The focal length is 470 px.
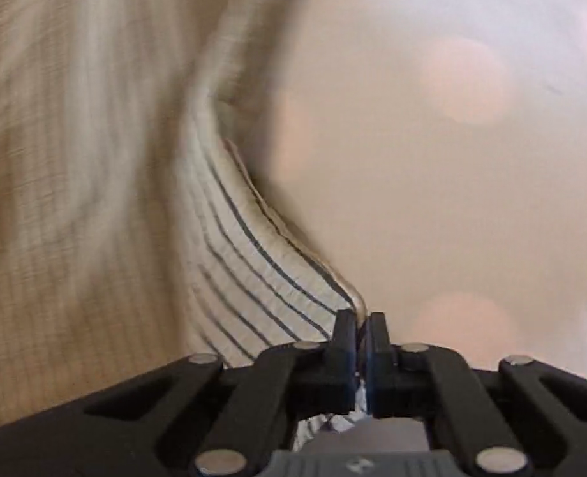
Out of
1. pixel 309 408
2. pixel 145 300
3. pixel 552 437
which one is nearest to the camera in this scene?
pixel 552 437

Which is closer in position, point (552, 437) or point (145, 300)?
point (552, 437)

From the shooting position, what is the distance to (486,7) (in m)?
0.326

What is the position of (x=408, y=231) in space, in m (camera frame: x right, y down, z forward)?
(0.070, -0.004, 0.290)

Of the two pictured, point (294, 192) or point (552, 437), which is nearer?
point (552, 437)

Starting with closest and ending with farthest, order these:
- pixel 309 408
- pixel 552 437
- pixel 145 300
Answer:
pixel 552 437, pixel 309 408, pixel 145 300

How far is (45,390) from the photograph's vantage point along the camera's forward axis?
24.6cm

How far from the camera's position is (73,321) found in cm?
25.5

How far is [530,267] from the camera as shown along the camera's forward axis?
281 millimetres

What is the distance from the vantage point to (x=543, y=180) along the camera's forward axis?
294 mm

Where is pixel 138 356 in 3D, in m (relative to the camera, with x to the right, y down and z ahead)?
(-0.086, 0.064, 0.250)

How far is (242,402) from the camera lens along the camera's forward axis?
77mm

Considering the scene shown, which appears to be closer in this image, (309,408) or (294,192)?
(309,408)

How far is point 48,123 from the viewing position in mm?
286

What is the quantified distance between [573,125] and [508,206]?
0.287 feet

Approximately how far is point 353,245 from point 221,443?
0.746 ft

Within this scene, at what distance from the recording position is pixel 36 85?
0.292 meters

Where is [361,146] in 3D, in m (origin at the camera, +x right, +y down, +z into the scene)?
(0.043, -0.058, 0.303)

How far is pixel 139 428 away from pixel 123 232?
0.700 feet

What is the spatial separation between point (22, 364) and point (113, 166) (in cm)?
13.2

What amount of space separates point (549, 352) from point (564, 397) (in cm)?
22.3

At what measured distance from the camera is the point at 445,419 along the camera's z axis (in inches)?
2.79

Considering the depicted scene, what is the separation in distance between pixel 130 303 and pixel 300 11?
23.2 centimetres
